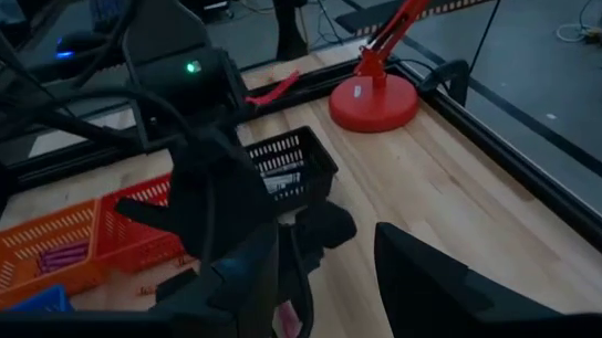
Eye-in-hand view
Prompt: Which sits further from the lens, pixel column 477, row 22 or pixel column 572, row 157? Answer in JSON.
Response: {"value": "pixel column 477, row 22"}

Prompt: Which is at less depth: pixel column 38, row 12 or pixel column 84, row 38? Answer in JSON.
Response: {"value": "pixel column 84, row 38"}

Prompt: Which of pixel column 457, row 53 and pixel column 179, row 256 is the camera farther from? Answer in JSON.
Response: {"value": "pixel column 457, row 53"}

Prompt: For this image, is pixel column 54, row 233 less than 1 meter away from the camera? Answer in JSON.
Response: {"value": true}

